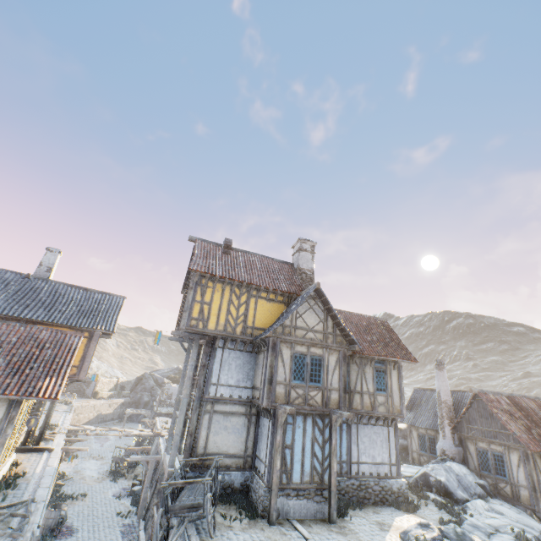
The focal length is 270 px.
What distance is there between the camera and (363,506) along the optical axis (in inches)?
510

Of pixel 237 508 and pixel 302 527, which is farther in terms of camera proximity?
pixel 237 508

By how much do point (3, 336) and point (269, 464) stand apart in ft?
44.4

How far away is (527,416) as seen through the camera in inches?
717

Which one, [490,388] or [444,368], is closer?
[444,368]

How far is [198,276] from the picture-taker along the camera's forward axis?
14250 mm

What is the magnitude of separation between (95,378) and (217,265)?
1111 centimetres

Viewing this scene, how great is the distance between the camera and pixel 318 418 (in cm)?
1266

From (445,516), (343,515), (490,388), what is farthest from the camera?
(490,388)

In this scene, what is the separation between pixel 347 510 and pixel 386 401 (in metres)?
5.41

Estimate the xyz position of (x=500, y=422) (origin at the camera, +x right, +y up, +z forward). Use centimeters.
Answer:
(1454, -961, 1714)

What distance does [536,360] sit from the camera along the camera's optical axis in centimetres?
7625

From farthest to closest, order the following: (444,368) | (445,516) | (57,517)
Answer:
(444,368) > (57,517) > (445,516)

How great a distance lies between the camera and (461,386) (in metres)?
70.8

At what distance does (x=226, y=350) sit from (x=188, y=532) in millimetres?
7012

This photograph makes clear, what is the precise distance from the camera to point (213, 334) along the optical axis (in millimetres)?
13828

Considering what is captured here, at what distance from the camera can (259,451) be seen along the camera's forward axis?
1297 centimetres

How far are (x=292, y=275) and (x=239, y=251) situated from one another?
3897 millimetres

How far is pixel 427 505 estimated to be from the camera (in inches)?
548

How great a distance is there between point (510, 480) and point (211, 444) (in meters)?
17.9

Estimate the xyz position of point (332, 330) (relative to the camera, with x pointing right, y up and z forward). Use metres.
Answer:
(3.27, -3.18, 14.24)

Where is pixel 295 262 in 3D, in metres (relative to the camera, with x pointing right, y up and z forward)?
(1.78, 0.57, 19.31)

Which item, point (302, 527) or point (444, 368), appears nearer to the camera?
point (302, 527)
